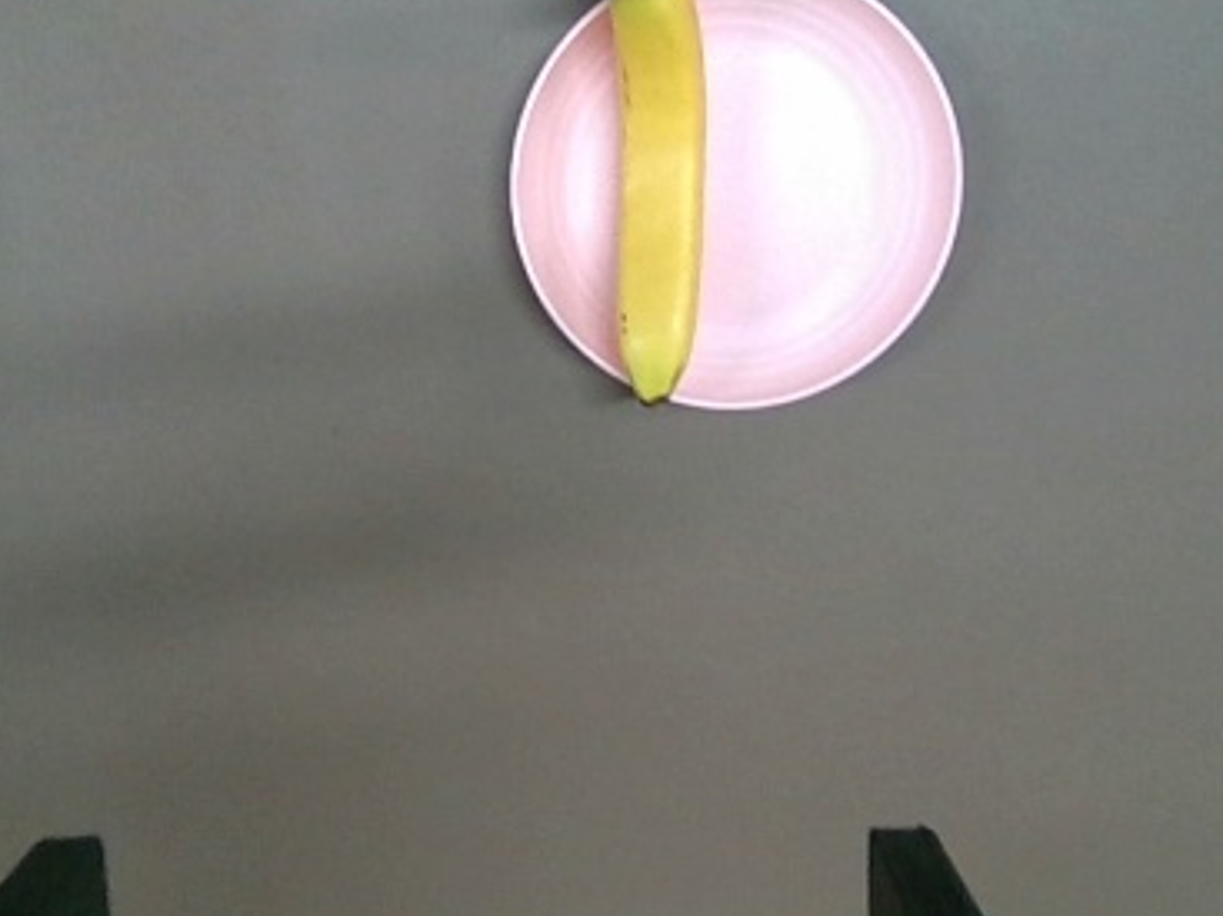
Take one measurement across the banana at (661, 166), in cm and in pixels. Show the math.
Real size: about 3.5 cm
Opposite edges: (620, 169), (703, 164)
Apparent size = sqrt((703 - 620)^2 + (169 - 164)^2) = 83 px
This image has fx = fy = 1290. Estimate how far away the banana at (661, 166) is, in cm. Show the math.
Distance = focal length * real size / apparent size = 1290 * 3.5 / 83 = 54.4 cm
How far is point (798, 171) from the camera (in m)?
0.574
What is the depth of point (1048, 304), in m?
0.591
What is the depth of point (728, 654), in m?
0.627
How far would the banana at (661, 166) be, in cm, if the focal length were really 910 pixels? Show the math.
Distance = focal length * real size / apparent size = 910 * 3.5 / 83 = 38.4 cm
